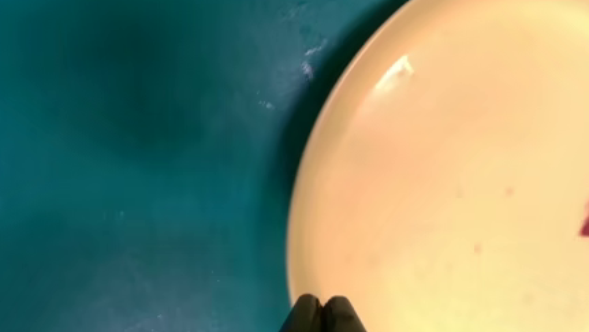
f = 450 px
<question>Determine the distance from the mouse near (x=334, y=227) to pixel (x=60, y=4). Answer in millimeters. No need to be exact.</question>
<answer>I don't see any mouse in this image.</answer>
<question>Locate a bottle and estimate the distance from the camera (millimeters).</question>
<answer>The camera can't see the bottle from here.</answer>
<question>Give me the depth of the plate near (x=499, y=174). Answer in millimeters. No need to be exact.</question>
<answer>165 mm</answer>
